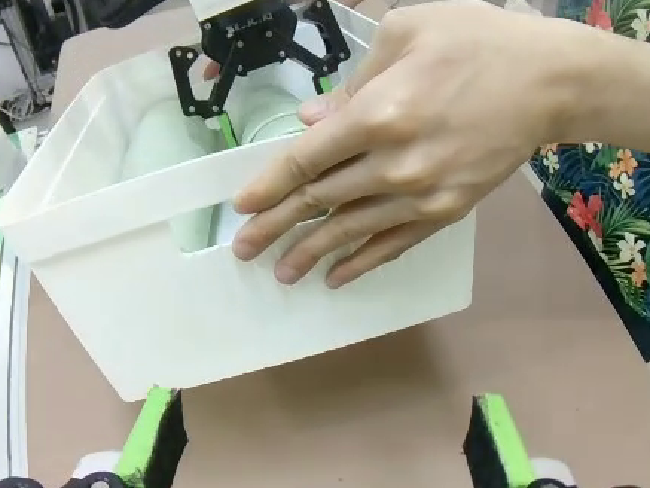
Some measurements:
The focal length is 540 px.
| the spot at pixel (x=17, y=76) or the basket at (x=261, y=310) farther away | spot at pixel (x=17, y=76) |
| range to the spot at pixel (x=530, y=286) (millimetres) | 531 |
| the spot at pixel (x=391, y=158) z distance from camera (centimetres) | 21.5 |
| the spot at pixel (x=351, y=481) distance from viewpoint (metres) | 0.417 |
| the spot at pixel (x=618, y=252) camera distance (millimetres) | 566 |
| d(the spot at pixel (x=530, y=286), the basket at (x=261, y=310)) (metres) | 0.333 |
